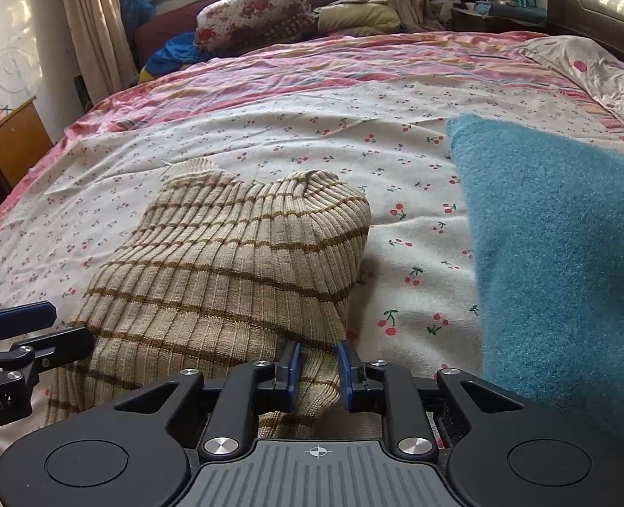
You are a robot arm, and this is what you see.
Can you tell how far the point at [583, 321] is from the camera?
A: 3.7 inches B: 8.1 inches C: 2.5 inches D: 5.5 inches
A
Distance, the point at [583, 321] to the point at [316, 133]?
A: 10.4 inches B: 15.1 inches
B
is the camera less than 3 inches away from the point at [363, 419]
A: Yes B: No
B
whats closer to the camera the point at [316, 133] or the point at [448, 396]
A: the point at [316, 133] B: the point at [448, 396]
B
